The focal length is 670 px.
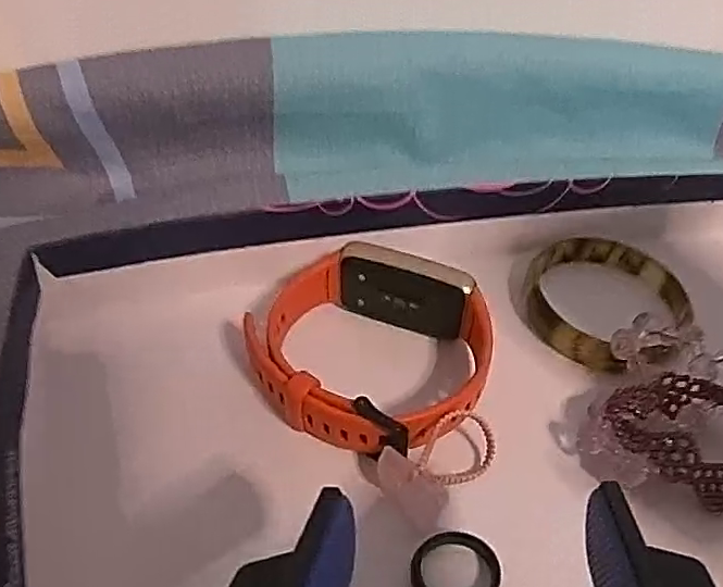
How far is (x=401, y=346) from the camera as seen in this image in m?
0.208

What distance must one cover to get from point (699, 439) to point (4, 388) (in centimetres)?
19.9

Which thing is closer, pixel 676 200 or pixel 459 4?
pixel 676 200

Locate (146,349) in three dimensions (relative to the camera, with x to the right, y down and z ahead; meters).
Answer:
(-0.068, 0.017, 0.201)

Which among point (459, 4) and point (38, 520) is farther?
point (459, 4)

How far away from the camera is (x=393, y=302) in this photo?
208 millimetres

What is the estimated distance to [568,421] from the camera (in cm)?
18.9

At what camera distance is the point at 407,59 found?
0.288 m

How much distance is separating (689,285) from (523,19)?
154 mm

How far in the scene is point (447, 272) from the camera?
0.651ft

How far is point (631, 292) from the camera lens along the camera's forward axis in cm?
23.2

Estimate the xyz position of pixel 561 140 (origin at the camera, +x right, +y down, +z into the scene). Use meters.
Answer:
(0.099, -0.078, 0.321)

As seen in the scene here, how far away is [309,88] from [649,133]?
18.5 cm

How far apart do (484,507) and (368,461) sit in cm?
3.3

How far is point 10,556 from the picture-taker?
0.128m

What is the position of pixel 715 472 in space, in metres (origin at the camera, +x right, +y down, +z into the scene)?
(0.100, 0.051, 0.167)

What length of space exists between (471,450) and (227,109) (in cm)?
18.0

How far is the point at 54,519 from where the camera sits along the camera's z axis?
15.8 centimetres

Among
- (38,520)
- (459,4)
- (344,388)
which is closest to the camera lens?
(38,520)

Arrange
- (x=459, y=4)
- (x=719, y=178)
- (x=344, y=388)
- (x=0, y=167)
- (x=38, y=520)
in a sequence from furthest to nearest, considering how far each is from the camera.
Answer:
(x=459, y=4)
(x=0, y=167)
(x=719, y=178)
(x=344, y=388)
(x=38, y=520)

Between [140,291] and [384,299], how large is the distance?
0.260ft

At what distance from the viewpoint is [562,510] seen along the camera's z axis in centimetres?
16.7
